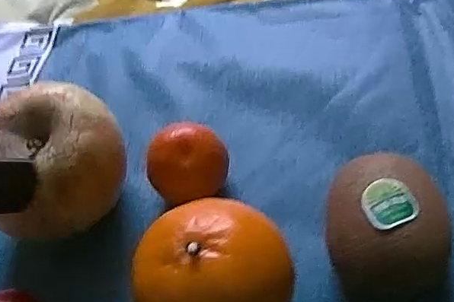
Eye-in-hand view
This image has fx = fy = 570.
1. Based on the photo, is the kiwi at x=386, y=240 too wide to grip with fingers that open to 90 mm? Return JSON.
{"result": false}
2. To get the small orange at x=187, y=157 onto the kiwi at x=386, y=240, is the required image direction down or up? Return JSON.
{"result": "down"}
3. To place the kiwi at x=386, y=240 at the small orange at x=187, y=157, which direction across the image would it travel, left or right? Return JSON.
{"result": "left"}
